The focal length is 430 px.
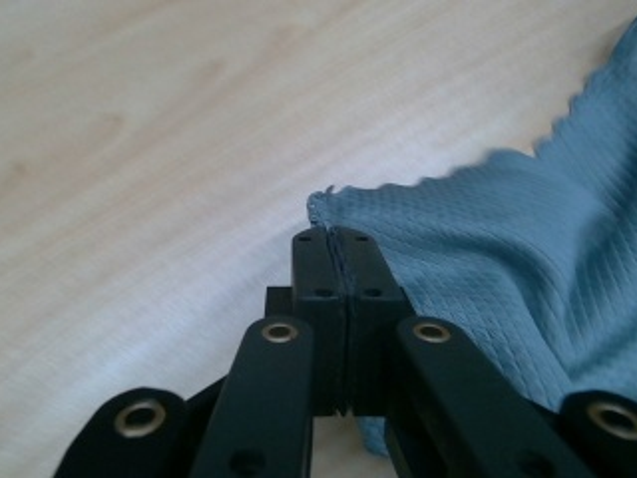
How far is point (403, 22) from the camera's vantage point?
198 mm

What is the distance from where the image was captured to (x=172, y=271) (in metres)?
0.143

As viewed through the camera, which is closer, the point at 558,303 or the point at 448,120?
the point at 558,303

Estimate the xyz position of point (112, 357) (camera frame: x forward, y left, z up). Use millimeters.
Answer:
(130, 64, -37)

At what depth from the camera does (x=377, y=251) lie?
99 millimetres

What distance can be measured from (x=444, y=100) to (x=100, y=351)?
15.6cm

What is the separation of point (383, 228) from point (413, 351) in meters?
0.070

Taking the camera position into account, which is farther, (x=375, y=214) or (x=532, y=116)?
(x=532, y=116)

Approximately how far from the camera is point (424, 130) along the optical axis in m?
0.170

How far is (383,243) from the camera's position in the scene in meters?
0.134

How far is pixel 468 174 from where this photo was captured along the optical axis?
0.149m

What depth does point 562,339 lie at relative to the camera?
108 mm

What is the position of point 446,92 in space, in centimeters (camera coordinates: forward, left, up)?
(17.8, -5.1, 5.9)

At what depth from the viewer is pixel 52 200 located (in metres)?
0.156

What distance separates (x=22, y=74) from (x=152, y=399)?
195 millimetres

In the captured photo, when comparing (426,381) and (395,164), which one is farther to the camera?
(395,164)

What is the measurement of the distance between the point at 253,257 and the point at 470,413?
99 millimetres
